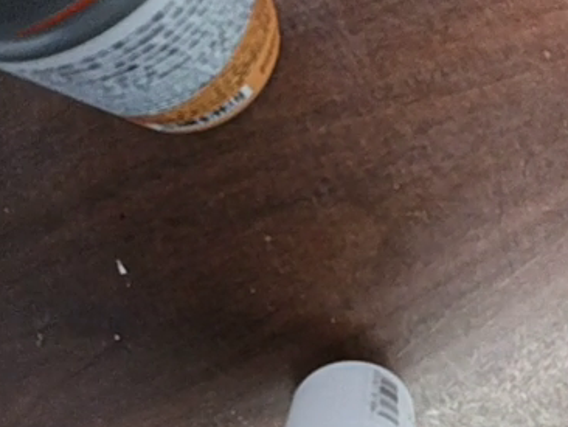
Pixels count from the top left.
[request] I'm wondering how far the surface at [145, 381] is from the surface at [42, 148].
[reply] They're about 8.0 cm apart.
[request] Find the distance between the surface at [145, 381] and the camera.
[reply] Its depth is about 15.2 cm.
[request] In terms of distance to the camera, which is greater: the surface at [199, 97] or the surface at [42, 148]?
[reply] I think the surface at [42, 148].
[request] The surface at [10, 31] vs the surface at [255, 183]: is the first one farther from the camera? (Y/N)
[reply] N
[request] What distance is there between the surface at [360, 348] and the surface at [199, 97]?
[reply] roughly 8.3 cm
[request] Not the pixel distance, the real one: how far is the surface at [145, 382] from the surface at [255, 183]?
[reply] Somewhere around 7.0 cm.
